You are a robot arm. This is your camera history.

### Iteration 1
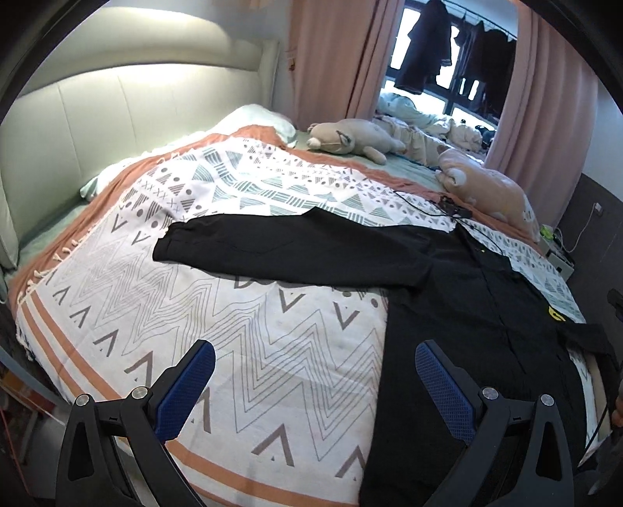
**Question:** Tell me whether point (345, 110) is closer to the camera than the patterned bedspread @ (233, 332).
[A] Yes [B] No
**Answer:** B

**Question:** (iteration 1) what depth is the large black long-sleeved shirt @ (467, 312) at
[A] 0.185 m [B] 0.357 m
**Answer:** B


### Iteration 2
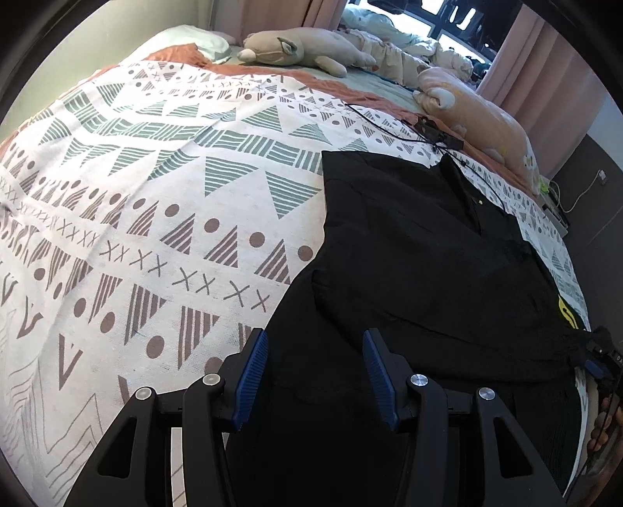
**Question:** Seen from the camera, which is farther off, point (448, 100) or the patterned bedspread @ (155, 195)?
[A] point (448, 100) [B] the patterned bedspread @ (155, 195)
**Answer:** A

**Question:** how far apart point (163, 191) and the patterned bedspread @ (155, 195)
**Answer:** 0.009 m

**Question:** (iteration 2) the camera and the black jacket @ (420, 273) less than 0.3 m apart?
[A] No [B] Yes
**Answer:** B

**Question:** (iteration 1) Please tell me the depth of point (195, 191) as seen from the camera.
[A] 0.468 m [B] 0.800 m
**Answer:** A


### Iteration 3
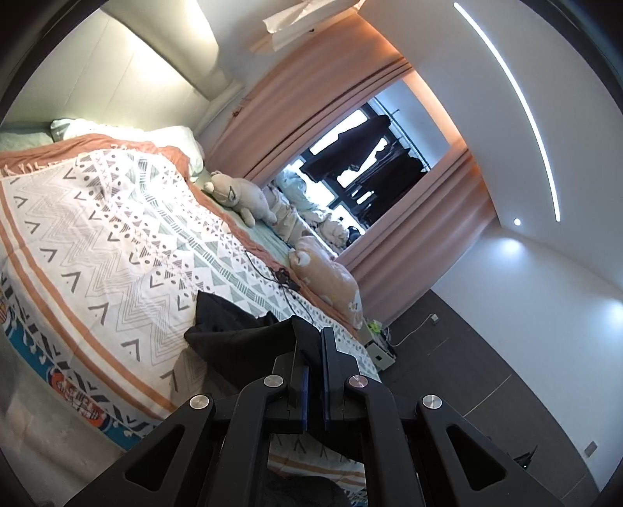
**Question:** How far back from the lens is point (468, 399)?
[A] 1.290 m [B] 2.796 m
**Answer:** A

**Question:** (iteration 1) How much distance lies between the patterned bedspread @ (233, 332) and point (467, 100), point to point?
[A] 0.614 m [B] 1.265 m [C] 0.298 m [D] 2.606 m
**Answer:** D


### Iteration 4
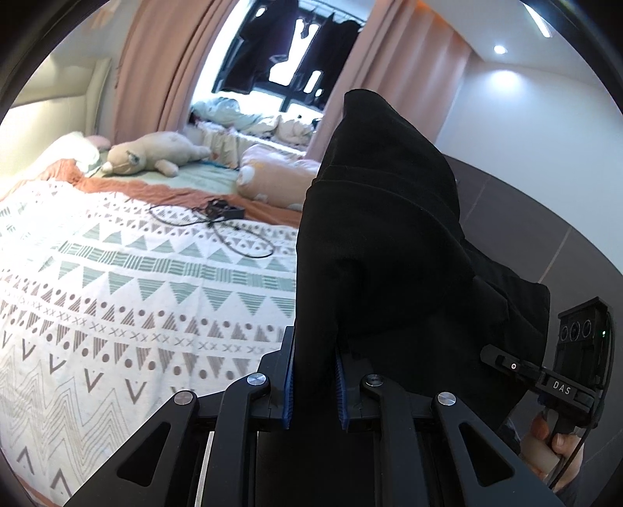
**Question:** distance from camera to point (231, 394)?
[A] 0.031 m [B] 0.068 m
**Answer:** B

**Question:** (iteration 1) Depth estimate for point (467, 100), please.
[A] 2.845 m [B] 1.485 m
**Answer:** B


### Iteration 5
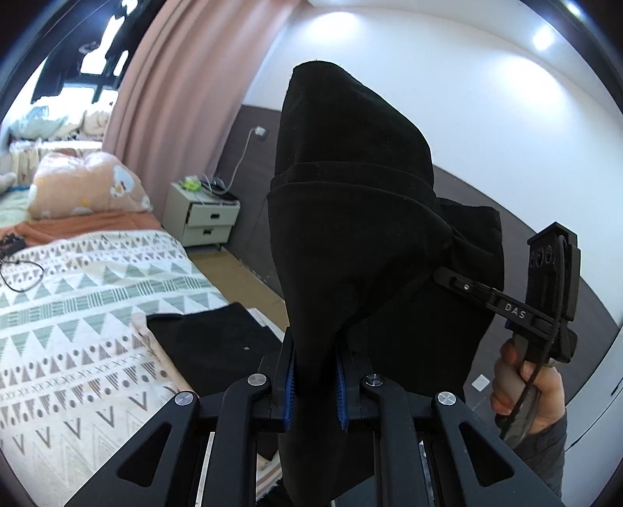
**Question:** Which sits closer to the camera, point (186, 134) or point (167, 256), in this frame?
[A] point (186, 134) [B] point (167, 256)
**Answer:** B

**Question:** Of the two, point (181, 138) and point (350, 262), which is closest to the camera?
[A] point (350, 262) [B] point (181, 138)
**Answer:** A

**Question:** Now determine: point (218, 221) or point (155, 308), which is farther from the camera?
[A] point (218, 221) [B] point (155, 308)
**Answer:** A


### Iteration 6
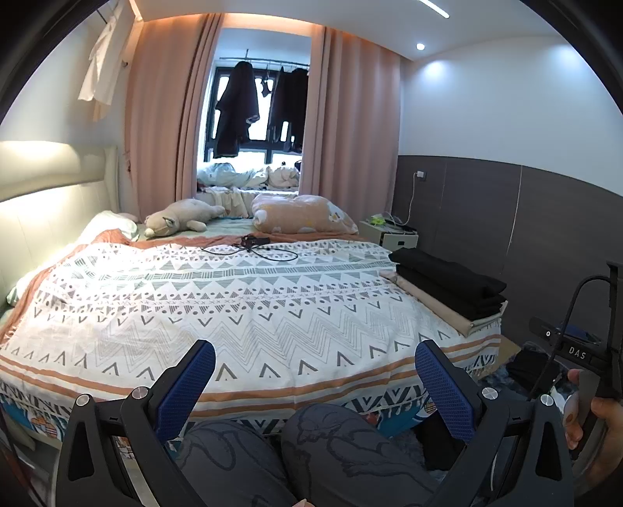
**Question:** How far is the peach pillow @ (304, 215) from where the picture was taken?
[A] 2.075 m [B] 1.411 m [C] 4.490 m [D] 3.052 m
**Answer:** B

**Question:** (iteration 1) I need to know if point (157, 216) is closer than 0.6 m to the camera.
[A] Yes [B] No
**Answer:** A

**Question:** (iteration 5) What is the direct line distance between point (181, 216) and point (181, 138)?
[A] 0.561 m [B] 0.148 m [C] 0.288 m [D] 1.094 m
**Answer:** A

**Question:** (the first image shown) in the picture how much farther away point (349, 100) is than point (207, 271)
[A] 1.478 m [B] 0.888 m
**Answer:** B

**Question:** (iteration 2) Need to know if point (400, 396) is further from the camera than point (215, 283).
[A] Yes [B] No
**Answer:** B

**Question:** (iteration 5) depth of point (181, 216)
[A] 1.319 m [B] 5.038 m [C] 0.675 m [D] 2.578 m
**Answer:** A

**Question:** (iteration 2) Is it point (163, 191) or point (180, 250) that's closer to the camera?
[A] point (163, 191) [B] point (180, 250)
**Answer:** B

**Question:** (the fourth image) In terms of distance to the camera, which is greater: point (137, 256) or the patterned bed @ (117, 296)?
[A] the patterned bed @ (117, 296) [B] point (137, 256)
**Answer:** B

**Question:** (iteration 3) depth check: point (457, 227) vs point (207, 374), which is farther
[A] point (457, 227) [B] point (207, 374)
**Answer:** A

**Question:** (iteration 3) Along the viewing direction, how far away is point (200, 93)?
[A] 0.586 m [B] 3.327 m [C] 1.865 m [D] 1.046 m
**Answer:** D

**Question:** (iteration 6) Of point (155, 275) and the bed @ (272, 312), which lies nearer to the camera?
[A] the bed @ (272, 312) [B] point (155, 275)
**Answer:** A

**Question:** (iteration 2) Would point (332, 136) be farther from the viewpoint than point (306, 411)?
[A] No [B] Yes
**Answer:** B

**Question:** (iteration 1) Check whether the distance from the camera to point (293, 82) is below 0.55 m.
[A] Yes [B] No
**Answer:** B

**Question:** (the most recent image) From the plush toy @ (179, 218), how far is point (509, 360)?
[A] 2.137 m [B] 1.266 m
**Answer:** A

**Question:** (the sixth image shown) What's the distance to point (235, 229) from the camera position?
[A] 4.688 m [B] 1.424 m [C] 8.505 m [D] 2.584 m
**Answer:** B

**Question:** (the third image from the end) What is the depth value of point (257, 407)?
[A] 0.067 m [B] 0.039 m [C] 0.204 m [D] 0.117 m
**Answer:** A

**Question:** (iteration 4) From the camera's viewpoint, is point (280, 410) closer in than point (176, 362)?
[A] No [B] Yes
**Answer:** B

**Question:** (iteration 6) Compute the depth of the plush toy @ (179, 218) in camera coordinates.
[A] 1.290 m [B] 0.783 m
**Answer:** A

